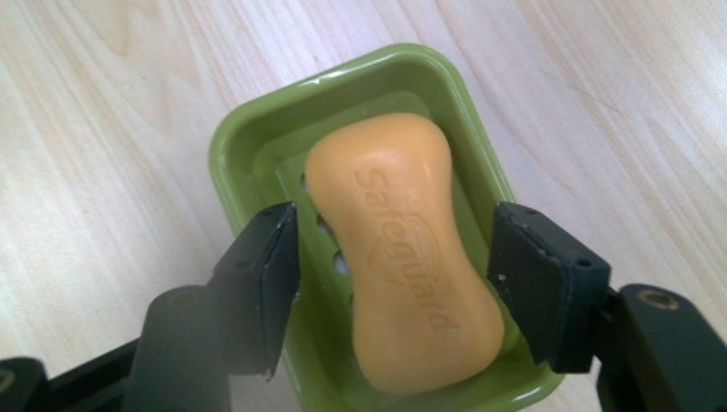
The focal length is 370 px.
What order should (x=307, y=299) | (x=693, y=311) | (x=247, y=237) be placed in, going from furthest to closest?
(x=307, y=299)
(x=247, y=237)
(x=693, y=311)

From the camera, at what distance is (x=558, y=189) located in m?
0.161

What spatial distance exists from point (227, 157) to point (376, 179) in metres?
0.052

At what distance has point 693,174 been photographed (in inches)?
6.36

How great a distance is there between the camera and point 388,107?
0.495 feet

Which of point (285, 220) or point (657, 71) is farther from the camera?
point (657, 71)

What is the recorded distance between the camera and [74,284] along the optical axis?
0.157 metres

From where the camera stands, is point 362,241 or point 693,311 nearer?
point 693,311

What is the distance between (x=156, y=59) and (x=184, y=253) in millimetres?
86

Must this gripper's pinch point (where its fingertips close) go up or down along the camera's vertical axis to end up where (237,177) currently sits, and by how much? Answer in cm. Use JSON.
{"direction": "up", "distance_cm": 1.9}

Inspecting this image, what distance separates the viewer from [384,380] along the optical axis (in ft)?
0.393

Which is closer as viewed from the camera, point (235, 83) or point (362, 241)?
point (362, 241)

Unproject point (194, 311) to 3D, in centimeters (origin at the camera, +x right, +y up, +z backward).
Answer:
(-2.9, -1.8, -6.3)

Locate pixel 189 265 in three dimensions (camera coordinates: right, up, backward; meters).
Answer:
(-0.073, -0.025, -0.157)

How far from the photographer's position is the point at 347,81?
0.134 m

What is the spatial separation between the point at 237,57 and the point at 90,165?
0.260 ft

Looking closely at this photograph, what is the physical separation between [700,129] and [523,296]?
147mm

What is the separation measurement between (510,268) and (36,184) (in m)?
0.191

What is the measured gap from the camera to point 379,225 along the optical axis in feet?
0.382

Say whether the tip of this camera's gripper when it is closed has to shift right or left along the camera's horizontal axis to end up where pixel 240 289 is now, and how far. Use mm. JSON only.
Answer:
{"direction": "left", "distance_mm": 32}

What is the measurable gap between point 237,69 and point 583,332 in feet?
0.518

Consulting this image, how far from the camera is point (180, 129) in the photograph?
0.161 metres

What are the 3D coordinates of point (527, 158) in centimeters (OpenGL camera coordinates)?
(7.2, 2.1, -16.1)

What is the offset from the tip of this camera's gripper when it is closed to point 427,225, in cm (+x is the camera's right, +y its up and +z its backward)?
(1.2, 0.2, -0.4)

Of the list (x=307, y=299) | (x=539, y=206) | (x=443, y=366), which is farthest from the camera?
(x=539, y=206)

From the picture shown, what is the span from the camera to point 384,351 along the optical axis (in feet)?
0.381

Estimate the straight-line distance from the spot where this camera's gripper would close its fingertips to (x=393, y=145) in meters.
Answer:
0.028
